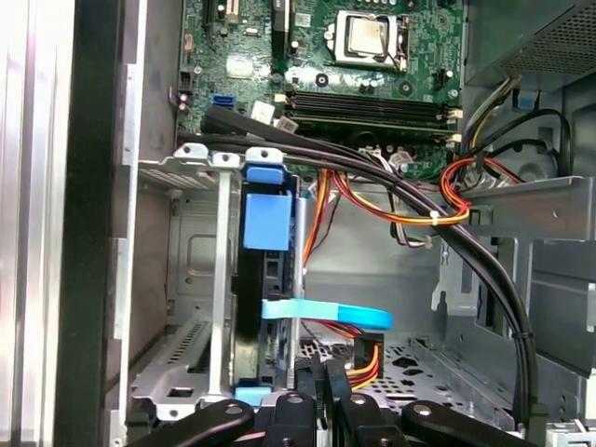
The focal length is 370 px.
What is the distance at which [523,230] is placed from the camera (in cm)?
23.6

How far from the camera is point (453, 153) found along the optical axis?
1.039ft

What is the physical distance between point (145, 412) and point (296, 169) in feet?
0.691

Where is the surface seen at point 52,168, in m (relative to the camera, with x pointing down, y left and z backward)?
(-0.052, 0.214, -0.316)

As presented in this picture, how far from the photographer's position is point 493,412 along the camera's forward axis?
0.675 feet

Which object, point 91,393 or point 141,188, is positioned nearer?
point 91,393

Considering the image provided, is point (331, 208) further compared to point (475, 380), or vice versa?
point (331, 208)

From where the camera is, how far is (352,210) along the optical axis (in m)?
0.338

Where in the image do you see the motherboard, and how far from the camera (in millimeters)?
(325, 56), 316 millimeters

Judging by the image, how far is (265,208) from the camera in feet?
0.569

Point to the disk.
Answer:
(265, 279)

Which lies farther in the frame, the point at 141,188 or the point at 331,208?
the point at 331,208

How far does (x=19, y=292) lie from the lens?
315 mm

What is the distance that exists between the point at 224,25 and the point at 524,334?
0.316 m

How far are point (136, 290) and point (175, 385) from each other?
72mm

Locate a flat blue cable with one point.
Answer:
(325, 315)

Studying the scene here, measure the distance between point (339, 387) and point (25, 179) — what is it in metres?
0.331

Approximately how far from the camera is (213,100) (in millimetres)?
303

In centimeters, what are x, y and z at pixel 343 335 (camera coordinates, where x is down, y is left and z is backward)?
(9.5, -3.9, -32.5)

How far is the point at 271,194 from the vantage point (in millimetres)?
180
